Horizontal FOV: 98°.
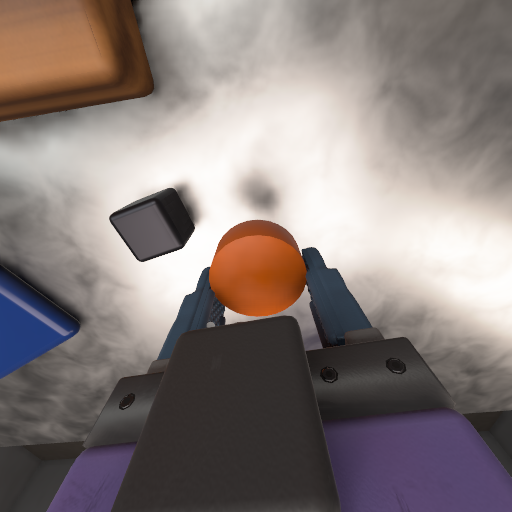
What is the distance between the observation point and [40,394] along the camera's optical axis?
38.9cm

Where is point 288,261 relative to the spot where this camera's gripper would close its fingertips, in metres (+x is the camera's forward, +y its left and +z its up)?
(-0.041, -0.013, 0.010)

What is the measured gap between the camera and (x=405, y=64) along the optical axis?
0.574 ft

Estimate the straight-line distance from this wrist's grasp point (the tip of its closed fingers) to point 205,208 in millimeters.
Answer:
111

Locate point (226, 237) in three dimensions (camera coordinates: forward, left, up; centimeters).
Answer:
(12.7, 1.7, 1.1)

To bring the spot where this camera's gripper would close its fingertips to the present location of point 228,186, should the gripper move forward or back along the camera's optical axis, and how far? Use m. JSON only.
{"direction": "forward", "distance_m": 0.062}

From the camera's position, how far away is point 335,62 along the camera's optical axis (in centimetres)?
17.4

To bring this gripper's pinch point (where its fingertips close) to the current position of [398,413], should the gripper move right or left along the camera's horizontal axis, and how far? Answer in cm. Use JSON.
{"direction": "right", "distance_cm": 2.8}

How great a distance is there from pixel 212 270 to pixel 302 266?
0.163 feet

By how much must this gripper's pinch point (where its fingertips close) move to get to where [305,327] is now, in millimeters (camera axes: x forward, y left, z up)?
(155, -66, -89)

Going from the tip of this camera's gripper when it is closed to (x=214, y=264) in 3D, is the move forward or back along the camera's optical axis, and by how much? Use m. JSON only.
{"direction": "back", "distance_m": 0.037}

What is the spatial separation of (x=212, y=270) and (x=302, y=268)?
1.96 inches

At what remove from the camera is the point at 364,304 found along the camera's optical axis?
0.29 metres

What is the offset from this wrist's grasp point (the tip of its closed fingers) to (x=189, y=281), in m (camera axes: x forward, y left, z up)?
(0.117, 0.087, -0.019)

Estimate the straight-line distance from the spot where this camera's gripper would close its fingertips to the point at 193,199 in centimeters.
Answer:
11.9

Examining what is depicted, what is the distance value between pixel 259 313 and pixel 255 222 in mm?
55

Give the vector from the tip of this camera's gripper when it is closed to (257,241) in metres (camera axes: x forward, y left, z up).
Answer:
(-0.045, 0.004, 0.020)

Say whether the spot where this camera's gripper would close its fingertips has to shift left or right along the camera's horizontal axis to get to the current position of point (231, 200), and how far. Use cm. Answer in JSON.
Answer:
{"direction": "left", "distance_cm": 2.9}

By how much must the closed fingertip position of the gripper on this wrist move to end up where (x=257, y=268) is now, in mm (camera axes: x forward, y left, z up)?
(-42, 3, 6)

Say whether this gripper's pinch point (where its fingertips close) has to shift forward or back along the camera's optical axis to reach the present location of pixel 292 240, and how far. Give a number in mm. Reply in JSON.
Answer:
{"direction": "back", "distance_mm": 29}
